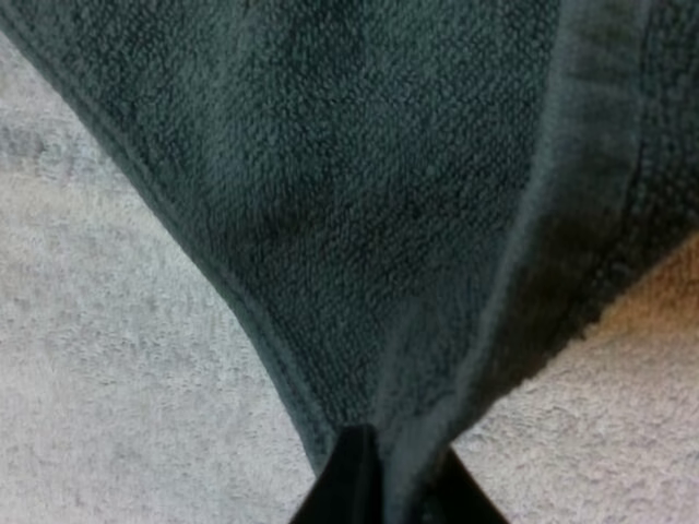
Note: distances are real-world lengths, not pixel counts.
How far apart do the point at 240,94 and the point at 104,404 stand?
0.120 meters

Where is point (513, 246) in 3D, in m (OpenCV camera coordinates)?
(0.032, -0.005, 0.135)

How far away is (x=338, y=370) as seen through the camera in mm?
144

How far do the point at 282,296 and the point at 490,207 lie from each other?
0.048 metres

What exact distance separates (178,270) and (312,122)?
6.8 cm

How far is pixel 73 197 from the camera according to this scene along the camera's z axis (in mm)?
172

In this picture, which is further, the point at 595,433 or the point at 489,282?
the point at 595,433

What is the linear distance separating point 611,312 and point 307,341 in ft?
0.213

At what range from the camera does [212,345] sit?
0.191 metres

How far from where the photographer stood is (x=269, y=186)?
0.138 metres

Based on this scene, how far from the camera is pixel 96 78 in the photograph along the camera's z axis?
139 mm

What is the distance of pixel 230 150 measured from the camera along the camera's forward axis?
0.454 ft

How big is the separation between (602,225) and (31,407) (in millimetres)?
183

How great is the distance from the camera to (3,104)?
164mm

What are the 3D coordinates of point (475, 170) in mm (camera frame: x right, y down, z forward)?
(24, -20, 134)

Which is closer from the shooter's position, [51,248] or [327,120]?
[327,120]

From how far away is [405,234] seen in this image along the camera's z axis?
13.9 cm

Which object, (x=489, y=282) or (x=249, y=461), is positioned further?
(x=249, y=461)

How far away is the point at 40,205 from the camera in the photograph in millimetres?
182

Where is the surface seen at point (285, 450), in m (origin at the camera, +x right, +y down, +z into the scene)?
(-0.022, 0.054, 0.202)

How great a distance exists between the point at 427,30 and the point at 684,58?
0.047 meters
